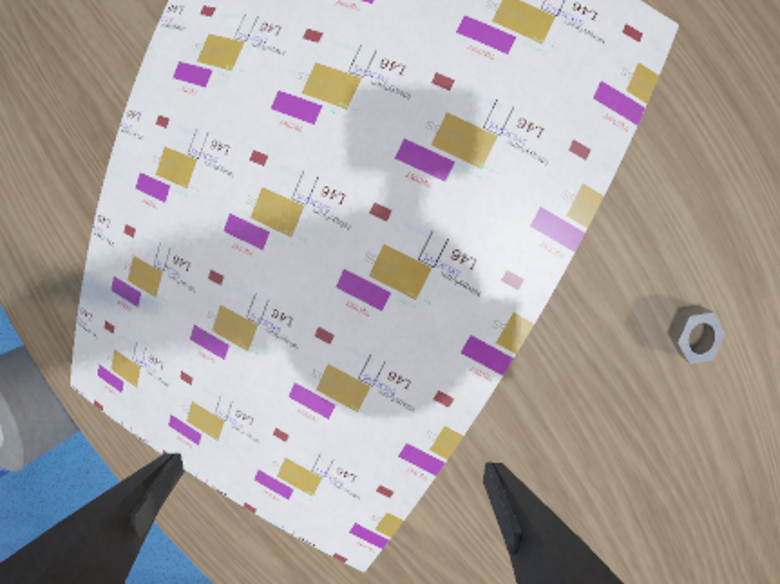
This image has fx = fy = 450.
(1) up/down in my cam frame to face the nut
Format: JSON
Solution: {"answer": "up"}
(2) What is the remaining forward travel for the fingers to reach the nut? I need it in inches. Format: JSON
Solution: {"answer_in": 1.7}
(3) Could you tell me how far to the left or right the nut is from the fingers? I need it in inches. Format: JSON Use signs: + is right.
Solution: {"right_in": 5.7}
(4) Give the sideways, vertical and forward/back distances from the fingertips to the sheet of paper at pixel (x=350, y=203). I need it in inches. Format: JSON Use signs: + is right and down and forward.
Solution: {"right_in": 0.1, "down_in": -2.6, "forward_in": 3.1}
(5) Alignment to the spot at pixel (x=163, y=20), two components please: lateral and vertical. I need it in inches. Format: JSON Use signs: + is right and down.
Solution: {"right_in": -3.4, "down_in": -6.4}
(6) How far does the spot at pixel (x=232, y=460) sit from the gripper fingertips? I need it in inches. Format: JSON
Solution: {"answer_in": 5.1}
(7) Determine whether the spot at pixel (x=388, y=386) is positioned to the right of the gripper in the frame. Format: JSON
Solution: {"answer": true}
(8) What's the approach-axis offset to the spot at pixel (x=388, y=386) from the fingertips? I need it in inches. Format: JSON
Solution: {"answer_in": 3.1}
